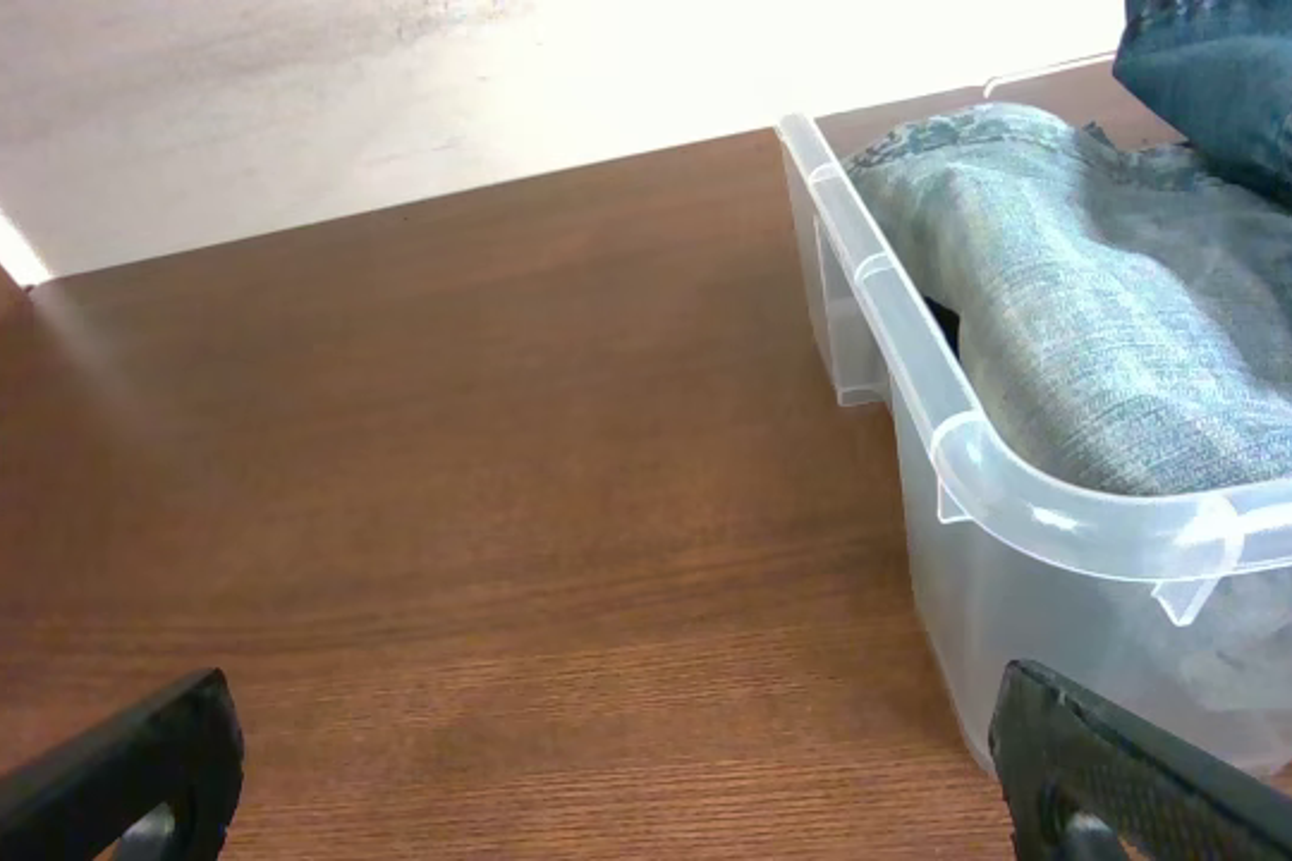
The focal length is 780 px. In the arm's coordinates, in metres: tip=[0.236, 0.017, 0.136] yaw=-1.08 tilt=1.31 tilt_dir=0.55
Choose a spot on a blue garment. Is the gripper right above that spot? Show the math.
Blue garment: at (1254, 70)
Going straight down, the gripper lands: below the picture
Gap right in the picture ≈ 0.179 m
Gap up in the picture ≈ 0.184 m
Picture right, in the arm's axes = (cos(yaw), sin(yaw)) = (cos(-1.08), sin(-1.08)) = (0.471, -0.882)
Picture up, in the arm's axes = (-sin(yaw), cos(yaw)) = (0.882, 0.471)
Move = gap right × picture right + gap up × picture up = 0.179 × (0.471, -0.882) + 0.184 × (0.882, 0.471) = (0.247, -0.071) m
New position = tip + move = (0.236, 0.017) + (0.247, -0.071) = (0.483, -0.054) m
Length of the move = √(0.247² + (-0.071)²) = 0.257 m
Lined up (within 0.02 m)? 0.257 ≥ 0.02, so no
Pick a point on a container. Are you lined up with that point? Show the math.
Container: at (1080, 548)
Going straight down, the gripper lands: below the picture
Gap right in the picture ≈ 0.069 m
Gap up in the picture ≈ 0.029 m
Picture right, in the arm's axes = (cos(yaw), sin(yaw)) = (cos(-1.08), sin(-1.08)) = (0.471, -0.882)
Picture up, in the arm's axes = (-sin(yaw), cos(yaw)) = (0.882, 0.471)
Move = gap right × picture right + gap up × picture up = 0.069 × (0.471, -0.882) + 0.029 × (0.882, 0.471) = (0.058, -0.047) m
New position = tip + move = (0.236, 0.017) + (0.058, -0.047) = (0.294, -0.030) m
Length of the move = √(0.058² + (-0.047)²) = 0.075 m
Lined up (within 0.02 m)? 0.075 ≥ 0.02, so no
